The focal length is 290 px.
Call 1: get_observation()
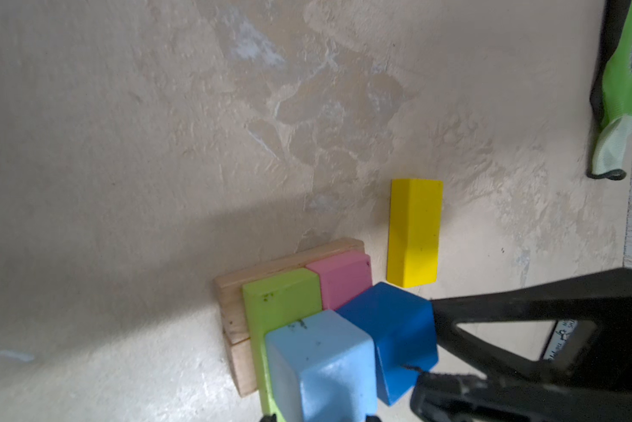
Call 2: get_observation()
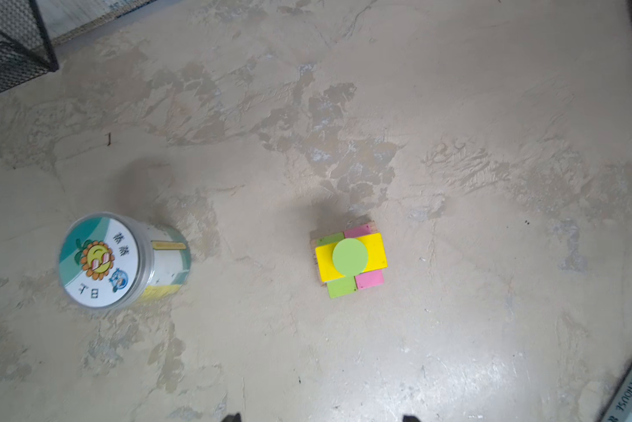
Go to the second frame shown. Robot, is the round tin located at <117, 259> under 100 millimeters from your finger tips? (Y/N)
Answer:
N
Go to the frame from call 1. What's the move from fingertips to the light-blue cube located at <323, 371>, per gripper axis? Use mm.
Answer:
1 millimeter right, then 12 millimeters up, then 3 millimeters forward
